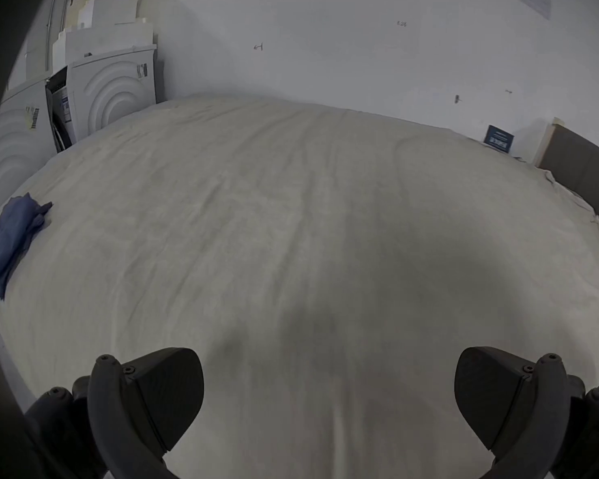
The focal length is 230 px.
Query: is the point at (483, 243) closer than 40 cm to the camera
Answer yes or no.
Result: Yes.
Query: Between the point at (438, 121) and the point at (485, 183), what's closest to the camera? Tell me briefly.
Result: Closer: the point at (485, 183)
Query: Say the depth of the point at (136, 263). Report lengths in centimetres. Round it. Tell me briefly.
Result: About 20 cm.
